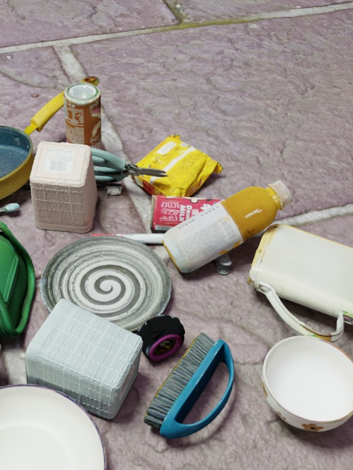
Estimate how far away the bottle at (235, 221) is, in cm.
84.6
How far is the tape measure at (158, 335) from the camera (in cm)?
74.6
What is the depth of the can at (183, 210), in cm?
90.8
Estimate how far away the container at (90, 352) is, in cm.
70.1
